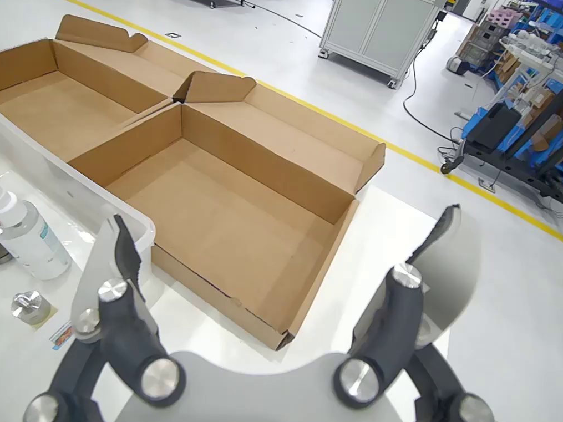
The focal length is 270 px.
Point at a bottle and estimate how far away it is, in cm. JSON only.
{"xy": [15, 223], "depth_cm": 21.7}
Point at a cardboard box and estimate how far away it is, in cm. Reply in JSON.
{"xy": [249, 227], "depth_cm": 38.0}
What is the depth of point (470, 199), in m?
1.543
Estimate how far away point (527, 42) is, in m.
1.599
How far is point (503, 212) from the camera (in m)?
1.539
